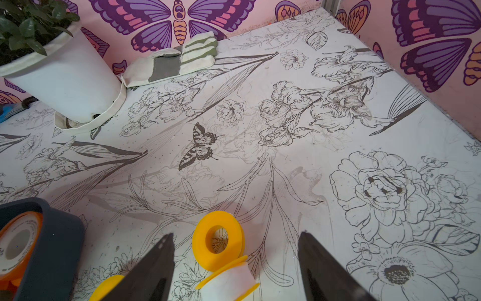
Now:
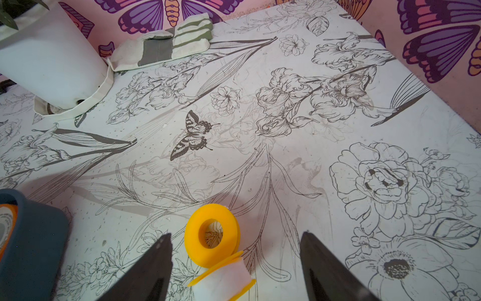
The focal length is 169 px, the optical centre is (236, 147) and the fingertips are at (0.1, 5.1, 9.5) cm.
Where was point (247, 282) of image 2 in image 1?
[252, 284]
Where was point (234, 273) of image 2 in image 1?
[239, 275]
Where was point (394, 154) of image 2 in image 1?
[392, 163]
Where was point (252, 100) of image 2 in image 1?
[255, 112]
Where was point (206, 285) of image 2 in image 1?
[213, 286]
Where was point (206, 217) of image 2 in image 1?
[212, 224]
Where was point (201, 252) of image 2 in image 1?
[208, 256]
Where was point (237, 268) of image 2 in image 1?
[241, 271]
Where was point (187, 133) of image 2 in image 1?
[194, 144]
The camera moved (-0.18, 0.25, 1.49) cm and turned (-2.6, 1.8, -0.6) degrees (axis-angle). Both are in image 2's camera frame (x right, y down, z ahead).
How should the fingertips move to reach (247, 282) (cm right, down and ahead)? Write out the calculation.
Match in image 1: (252, 284)
Lens distortion: small
Without the rotation = (252, 284) rotated by (2.6, -1.8, 0.6) degrees = (245, 272)
Parallax in y = 272 − 282 = -10 px
Pixels from centre = 272 − 147 = 125 px
Depth = (focal length × move down − pixels from centre × move ahead) / parallax = (169 × 0.25 − 125 × 1.49) / (-10) = (42.25 − 186.25) / (-10) = -144 / (-10) = 14.4 cm
Right of the camera ≈ 1.0 cm
Down from the camera ≈ 10.7 cm
From the fingertips = (right, down, depth) − fingertips = (1.0, 10.7, 14.4) − (0.1, 5.1, 9.5) = (0.9, 5.6, 4.9) cm
Would the fingertips close on that exact spot? no
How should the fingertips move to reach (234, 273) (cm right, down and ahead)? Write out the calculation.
Match in image 1: (239, 275)
Lens distortion: small
Without the rotation = (239, 275) rotated by (2.6, -1.8, 0.6) degrees = (232, 263)
Parallax in y = 263 − 273 = -10 px
Pixels from centre = 263 − 147 = 116 px
Depth = (focal length × move down − pixels from centre × move ahead) / parallax = (169 × 0.25 − 116 × 1.49) / (-10) = (42.25 − 172.84) / (-10) = -130.59 / (-10) = 13.1 cm
Right of the camera ≈ -0.1 cm
Down from the camera ≈ 9.1 cm
From the fingertips = (right, down, depth) − fingertips = (-0.1, 9.1, 13.1) − (0.1, 5.1, 9.5) = (-0.2, 4.0, 3.6) cm
Would the fingertips close on that exact spot? no
